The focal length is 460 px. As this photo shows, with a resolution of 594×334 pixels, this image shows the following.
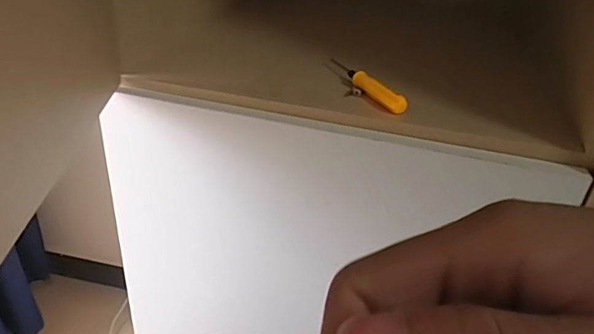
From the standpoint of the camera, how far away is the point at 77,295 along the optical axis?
1413 millimetres

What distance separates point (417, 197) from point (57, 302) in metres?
1.293

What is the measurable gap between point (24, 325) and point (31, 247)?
27.0 cm

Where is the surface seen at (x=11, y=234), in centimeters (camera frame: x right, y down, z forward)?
(-15.0, 3.5, 24.4)

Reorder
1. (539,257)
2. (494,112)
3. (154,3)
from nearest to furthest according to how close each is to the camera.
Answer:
1. (539,257)
2. (154,3)
3. (494,112)

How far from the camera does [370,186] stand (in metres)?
0.466

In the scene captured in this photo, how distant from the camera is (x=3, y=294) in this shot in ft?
3.907

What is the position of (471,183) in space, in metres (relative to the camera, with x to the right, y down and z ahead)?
(0.156, 0.015, 0.416)

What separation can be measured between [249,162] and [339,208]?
0.351ft

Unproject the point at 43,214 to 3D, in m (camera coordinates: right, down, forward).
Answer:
(-0.795, 0.149, 1.460)

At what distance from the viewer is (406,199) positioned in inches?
18.19

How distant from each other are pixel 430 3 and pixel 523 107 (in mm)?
318

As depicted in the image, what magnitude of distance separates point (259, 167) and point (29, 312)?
3.623 feet

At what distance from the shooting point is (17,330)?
1215mm

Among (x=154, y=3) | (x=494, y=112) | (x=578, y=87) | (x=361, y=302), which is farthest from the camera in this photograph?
(x=494, y=112)

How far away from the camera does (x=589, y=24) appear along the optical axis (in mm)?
391

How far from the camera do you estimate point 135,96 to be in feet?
1.355

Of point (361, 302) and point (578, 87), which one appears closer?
point (361, 302)

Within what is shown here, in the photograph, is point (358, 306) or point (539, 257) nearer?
point (539, 257)

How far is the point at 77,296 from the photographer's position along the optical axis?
1.410 m

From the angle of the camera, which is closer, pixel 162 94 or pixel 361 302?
pixel 361 302

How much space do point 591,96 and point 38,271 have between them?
1517 mm

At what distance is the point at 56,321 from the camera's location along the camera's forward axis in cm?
132.0
